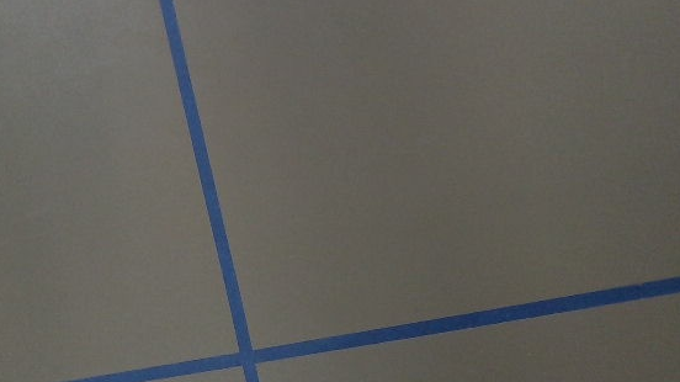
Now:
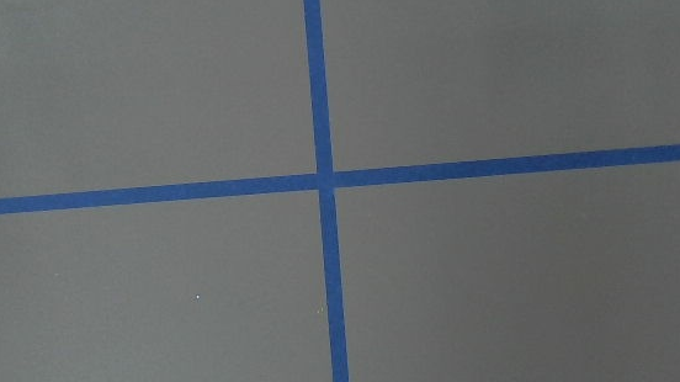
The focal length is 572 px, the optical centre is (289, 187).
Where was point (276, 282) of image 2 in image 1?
out of view
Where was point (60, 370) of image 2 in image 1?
out of view
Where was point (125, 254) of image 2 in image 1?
out of view
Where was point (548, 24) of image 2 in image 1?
[415, 209]
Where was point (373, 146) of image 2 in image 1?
[283, 325]
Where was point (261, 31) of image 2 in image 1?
[181, 239]
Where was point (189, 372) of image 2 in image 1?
out of view
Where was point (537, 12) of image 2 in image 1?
[404, 201]
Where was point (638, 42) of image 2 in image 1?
[495, 216]
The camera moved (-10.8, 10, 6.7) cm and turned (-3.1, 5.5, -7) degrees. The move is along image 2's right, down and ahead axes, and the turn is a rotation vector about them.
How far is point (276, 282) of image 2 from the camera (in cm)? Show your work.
In image 1: out of view, so can't triangulate
Estimated depth ~ 36.1 cm
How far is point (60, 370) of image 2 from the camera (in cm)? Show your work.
In image 1: out of view, so can't triangulate
Estimated depth ~ 37.3 cm
